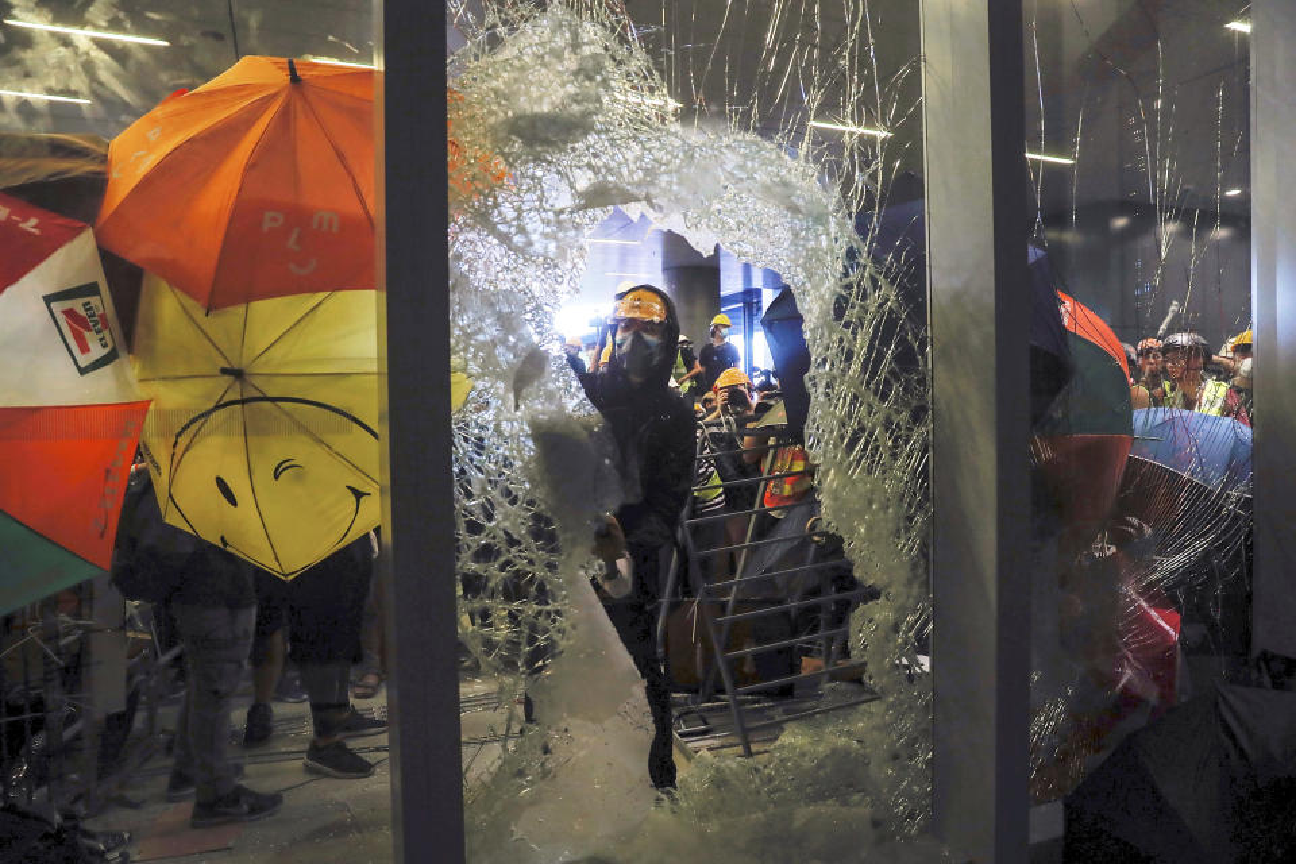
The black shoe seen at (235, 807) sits 326 centimeters from the camera.
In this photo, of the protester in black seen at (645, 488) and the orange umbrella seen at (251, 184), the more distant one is the protester in black.
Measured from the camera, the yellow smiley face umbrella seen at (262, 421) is 321 centimeters away.
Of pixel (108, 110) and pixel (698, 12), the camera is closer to pixel (108, 110).
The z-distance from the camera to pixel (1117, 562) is 506 centimeters.
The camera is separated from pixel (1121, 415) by 504 centimeters.
